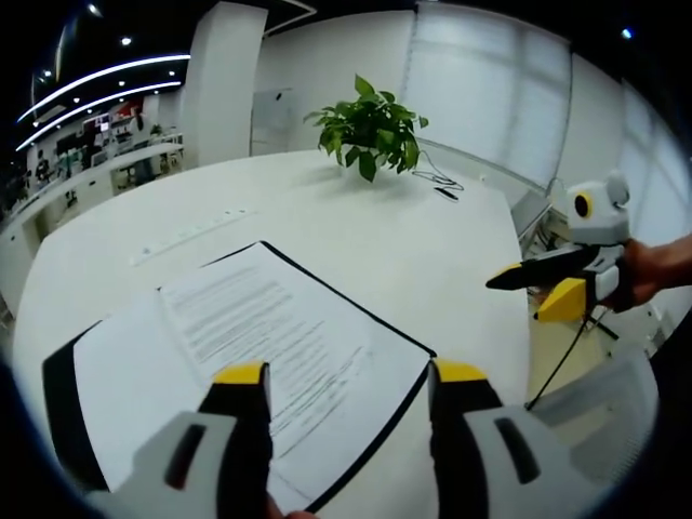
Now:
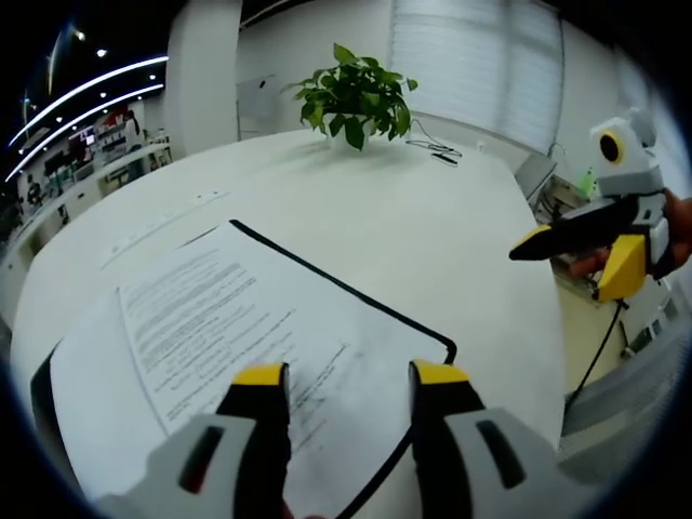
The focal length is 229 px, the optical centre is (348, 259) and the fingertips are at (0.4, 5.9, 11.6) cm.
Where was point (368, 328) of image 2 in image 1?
[375, 340]
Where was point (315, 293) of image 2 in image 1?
[337, 310]
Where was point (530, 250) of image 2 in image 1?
[503, 282]
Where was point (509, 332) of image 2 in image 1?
[483, 347]
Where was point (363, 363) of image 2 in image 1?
[373, 367]
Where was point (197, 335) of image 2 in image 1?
[247, 335]
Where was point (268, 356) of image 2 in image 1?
[304, 354]
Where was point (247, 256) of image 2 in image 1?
[281, 275]
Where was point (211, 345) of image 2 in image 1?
[259, 343]
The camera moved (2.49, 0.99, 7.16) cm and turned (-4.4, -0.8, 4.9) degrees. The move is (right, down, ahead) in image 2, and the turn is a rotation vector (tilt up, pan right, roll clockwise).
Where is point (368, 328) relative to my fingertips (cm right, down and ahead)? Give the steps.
In image 1: (375, 340)
Lens distortion: too large to triangulate
Estimated depth ≈ 16.9 cm
Right of the camera = (x − centre x) × depth / focal length = (368 − 348) × 16.9 / 229 = 1.5 cm
Down from the camera = (y − centre y) × depth / focal length = (328 − 259) × 16.9 / 229 = 5.1 cm
From the fingertips = (right, down, depth) − fingertips = (1.5, 5.1, 16.9) − (0.4, 5.9, 11.6) = (1.1, -0.8, 5.3) cm
Between the fingers? no
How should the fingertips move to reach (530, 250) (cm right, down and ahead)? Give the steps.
In image 1: (503, 282)
Lens distortion: too large to triangulate
Estimated depth ≈ 14.5 cm
Right of the camera ≈ 15.1 cm
Down from the camera ≈ -0.8 cm
From the fingertips = (right, down, depth) − fingertips = (15.1, -0.8, 14.5) − (0.4, 5.9, 11.6) = (14.7, -6.7, 2.9) cm
Between the fingers? no
